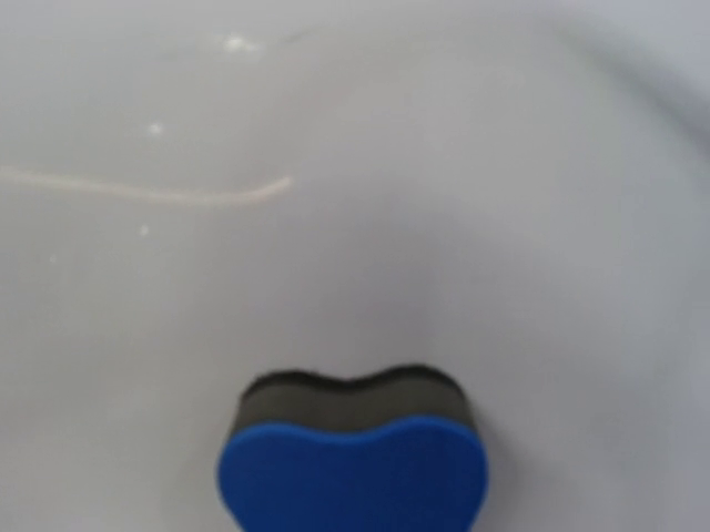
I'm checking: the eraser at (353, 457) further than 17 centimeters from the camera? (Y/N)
N
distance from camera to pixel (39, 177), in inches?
3.3 inches
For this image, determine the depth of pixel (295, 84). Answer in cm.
8.5 centimeters
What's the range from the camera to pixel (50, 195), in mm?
86 millimeters
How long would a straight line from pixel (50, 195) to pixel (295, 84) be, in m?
0.044 meters
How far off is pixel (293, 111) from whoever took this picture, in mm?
86 millimeters
